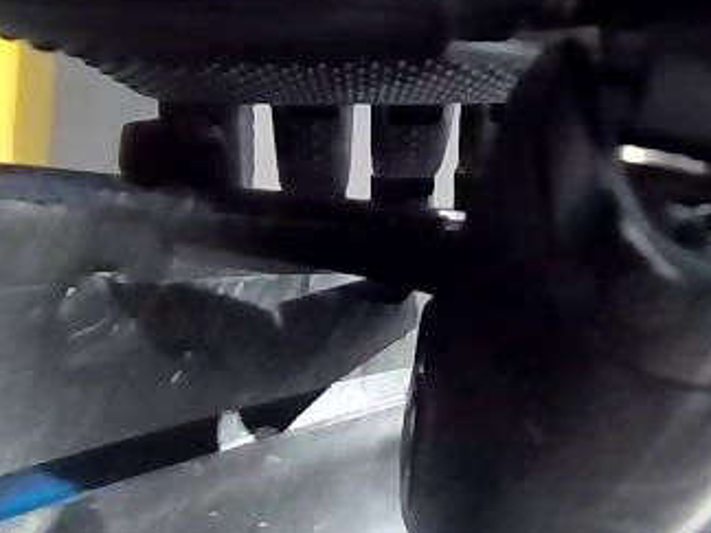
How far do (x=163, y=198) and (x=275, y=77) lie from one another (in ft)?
0.062

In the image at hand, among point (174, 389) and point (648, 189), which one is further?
point (174, 389)

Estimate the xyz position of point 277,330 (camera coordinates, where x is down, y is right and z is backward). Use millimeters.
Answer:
(9, -11, -95)

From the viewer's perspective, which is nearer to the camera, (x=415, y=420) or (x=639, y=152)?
(x=639, y=152)

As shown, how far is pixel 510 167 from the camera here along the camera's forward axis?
0.061 m

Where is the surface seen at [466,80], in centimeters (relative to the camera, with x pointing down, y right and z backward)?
(-2.1, 1.2, -7.2)

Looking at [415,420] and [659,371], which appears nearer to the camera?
[659,371]

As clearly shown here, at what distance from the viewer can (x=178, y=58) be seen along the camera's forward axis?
0.065 meters

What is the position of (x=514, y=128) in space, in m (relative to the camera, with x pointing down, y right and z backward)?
(-0.013, 0.015, -0.061)

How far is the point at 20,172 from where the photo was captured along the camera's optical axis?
0.207ft

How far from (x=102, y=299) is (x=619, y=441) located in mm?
58

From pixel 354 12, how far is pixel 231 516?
0.278 feet

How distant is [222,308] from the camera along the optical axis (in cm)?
8.8

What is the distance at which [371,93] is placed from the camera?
77 mm

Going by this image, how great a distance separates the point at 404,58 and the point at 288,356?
5.0cm

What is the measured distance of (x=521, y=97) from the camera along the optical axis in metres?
0.061

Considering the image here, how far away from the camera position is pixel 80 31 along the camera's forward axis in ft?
0.196

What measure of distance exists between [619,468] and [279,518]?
0.069 metres

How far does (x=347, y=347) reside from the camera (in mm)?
104

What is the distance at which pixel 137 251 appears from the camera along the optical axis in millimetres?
75
